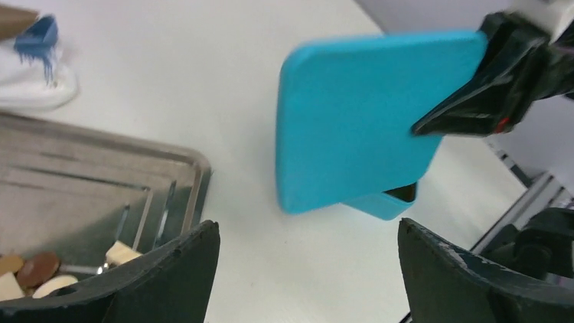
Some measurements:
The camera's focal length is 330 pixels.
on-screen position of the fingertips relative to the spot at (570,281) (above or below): Above.
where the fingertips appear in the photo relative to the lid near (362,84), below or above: Below.
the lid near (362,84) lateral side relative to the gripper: Right.
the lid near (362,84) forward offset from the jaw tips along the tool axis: 5.8 in.
